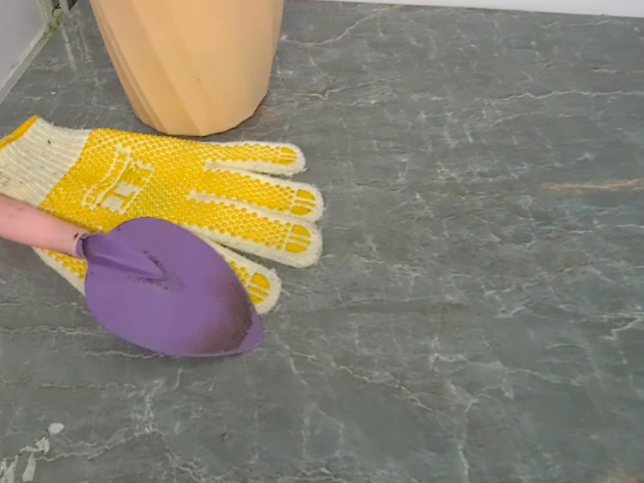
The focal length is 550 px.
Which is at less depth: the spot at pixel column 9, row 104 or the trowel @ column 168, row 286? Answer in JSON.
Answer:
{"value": "trowel @ column 168, row 286"}
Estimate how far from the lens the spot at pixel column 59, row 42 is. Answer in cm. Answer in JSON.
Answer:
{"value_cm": 46.2}
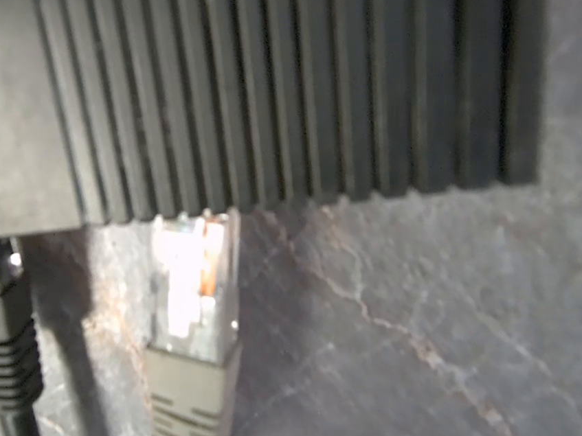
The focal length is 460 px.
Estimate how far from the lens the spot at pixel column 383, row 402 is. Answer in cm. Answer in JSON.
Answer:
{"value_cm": 9.7}
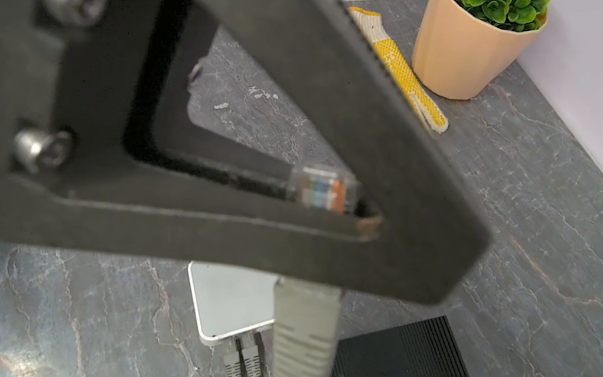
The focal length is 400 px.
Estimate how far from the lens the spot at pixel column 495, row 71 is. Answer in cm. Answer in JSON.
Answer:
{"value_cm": 50.7}
